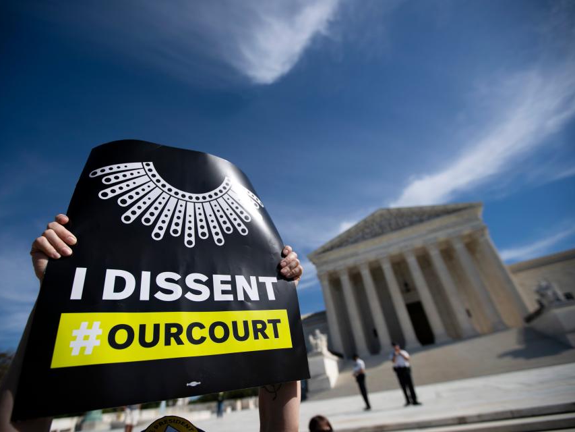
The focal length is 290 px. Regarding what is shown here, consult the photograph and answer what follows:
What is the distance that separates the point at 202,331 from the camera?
1423 millimetres

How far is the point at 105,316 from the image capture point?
1.24 metres

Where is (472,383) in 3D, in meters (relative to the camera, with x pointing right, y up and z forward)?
(7.16, -6.50, 11.56)

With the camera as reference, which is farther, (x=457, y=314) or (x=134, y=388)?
(x=457, y=314)

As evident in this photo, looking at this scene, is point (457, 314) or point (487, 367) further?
point (457, 314)

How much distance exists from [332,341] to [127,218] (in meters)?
28.1

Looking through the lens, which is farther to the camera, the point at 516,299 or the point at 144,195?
the point at 516,299

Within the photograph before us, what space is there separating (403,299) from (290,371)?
29822mm

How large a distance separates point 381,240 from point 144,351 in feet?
93.8

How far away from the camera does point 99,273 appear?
1290mm

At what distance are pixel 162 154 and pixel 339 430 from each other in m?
6.34

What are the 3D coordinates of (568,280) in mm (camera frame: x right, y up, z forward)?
(27627, -6362, 29712)

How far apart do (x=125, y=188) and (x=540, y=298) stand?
24792mm

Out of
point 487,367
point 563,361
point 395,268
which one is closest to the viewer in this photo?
point 563,361

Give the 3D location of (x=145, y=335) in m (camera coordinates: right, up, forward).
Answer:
(-0.65, -0.54, 1.28)

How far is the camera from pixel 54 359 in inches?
42.1

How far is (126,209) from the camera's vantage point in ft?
4.98

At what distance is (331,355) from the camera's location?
65.1 feet

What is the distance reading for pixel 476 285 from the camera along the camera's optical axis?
24.3 metres

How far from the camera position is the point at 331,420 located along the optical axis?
7.60 meters

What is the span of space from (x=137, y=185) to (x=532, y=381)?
11.8 metres

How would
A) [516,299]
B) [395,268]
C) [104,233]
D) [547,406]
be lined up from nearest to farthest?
[104,233], [547,406], [516,299], [395,268]

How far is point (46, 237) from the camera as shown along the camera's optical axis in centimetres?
125
